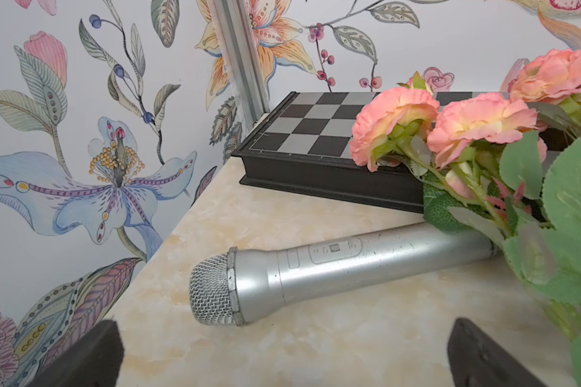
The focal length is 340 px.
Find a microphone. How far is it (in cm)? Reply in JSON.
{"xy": [329, 267], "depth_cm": 22.7}
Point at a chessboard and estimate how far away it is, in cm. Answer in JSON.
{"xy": [309, 127], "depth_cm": 38.4}
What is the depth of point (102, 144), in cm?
34.2
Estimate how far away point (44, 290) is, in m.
0.30
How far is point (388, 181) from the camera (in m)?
0.30
